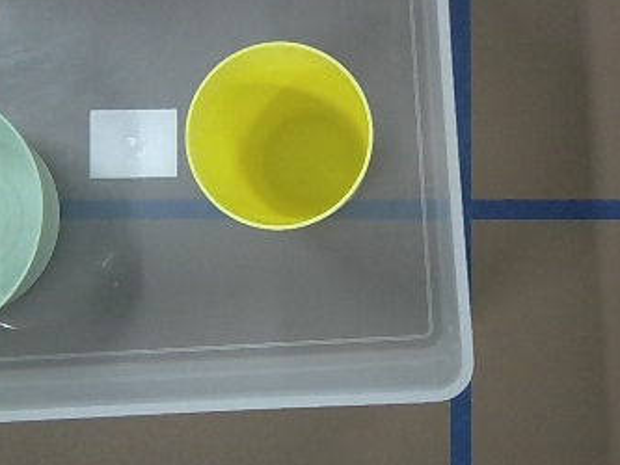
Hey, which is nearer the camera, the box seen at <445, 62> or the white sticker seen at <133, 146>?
The box

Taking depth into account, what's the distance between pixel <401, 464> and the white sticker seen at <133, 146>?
Roughly 20.8 centimetres

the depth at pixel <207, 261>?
Roughly 44.1 centimetres

